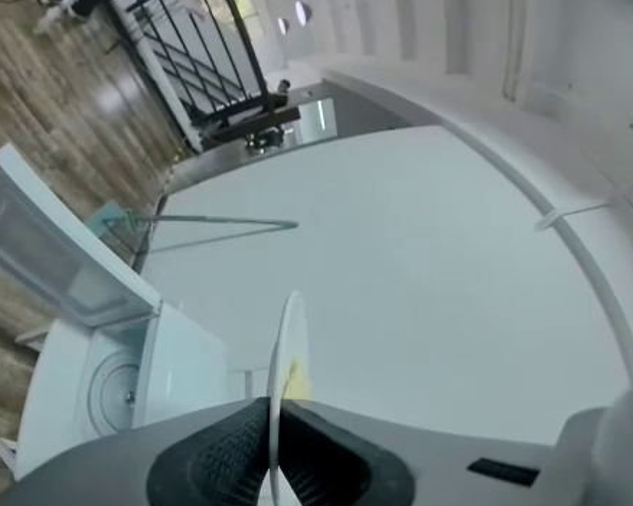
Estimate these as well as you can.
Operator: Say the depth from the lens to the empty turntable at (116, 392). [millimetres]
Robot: 298
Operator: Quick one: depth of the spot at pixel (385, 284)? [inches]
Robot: 27.6
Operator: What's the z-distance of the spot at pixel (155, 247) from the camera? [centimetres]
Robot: 98.1
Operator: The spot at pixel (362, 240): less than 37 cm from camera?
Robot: no
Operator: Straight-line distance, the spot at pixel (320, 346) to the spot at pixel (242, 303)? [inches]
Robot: 12.2
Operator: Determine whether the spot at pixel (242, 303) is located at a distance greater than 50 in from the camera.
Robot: no
